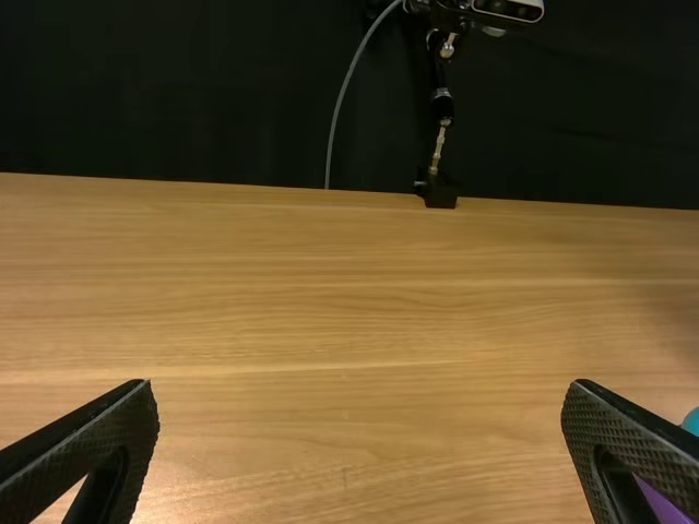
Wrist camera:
How far from the camera would you say pixel (555, 435) is?
(a) 17.9 cm
(b) 29.2 cm
Answer:
(b) 29.2 cm
How far from the camera would you say pixel (123, 326) is?
(a) 32.6 cm
(b) 60.1 cm
Answer:
(a) 32.6 cm
How far from the camera would you say pixel (418, 243) is?
(a) 51.2 cm
(b) 33.6 cm
Answer:
(a) 51.2 cm
How far from the camera would you say pixel (143, 345) is?
(a) 10.5 cm
(b) 15.1 cm
(c) 21.7 cm
(d) 31.2 cm
Answer:
(d) 31.2 cm
How far from the camera would you say pixel (614, 311) is?
(a) 44.0 cm
(b) 153.1 cm
(c) 82.1 cm
Answer:
(a) 44.0 cm
How far from the camera would you say pixel (490, 413) is?
(a) 30.1 cm
(b) 19.1 cm
Answer:
(a) 30.1 cm
How far is pixel (225, 430) from where the picture was taken?
(a) 13.5 cm
(b) 26.2 cm
Answer:
(b) 26.2 cm
